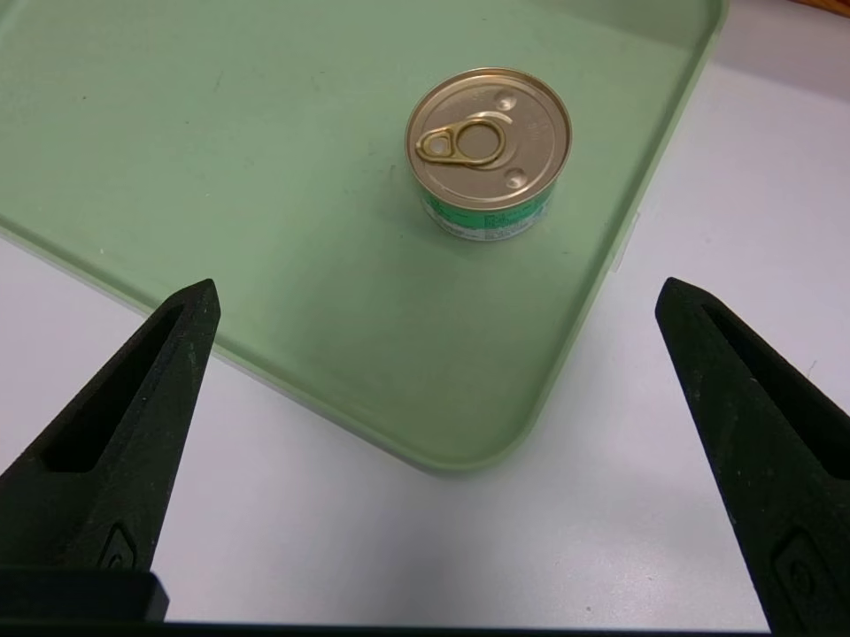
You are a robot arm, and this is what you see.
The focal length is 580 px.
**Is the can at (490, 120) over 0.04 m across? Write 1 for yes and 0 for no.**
1

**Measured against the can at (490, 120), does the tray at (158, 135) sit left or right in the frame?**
left

